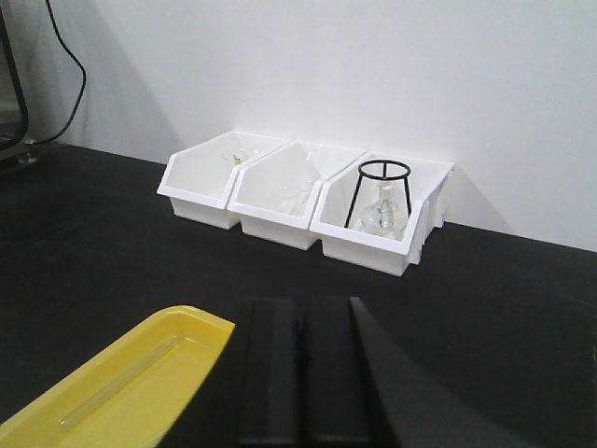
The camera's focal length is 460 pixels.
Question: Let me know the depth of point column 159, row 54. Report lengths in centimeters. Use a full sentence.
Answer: The estimated depth of point column 159, row 54 from the camera is 102cm.

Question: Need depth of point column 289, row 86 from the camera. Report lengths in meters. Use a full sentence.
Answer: Point column 289, row 86 is at a depth of 0.89m.

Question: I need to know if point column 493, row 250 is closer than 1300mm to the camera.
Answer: yes

